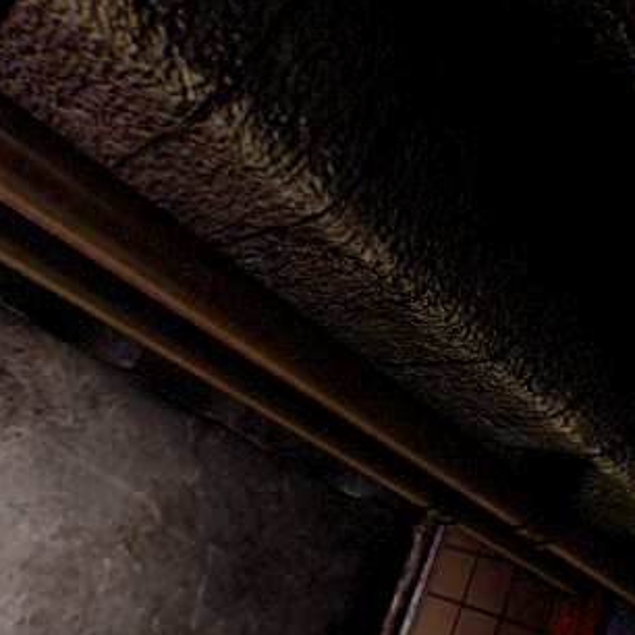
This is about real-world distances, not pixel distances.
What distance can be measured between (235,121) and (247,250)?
0.62 meters

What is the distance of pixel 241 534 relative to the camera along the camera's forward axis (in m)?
4.02

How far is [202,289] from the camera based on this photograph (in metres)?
1.82

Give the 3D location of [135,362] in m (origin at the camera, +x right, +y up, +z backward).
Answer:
(-0.94, -0.26, -3.77)

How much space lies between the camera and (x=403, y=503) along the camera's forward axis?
187 inches

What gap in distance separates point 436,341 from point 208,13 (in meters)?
1.19

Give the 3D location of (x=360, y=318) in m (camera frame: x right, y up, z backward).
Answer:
(0.16, -0.01, -2.36)

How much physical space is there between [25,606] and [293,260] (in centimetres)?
239

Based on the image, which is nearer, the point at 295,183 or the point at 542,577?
the point at 295,183

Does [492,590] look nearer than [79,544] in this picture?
No

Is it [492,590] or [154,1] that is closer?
[154,1]

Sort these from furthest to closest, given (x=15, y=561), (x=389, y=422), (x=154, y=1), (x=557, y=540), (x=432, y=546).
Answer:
1. (x=432, y=546)
2. (x=15, y=561)
3. (x=557, y=540)
4. (x=389, y=422)
5. (x=154, y=1)

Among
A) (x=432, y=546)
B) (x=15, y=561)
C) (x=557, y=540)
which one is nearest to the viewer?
(x=557, y=540)

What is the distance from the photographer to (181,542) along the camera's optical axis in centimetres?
382

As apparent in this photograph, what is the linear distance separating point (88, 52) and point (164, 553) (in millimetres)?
2837

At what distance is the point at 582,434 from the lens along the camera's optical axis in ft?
8.10

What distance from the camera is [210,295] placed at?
183cm

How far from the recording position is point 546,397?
2.33 m

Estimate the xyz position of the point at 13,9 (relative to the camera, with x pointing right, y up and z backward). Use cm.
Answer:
(-66, 68, -167)

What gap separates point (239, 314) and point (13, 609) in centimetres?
239

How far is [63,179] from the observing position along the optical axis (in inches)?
64.7

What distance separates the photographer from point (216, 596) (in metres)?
3.90

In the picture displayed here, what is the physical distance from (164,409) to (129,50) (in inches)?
99.0
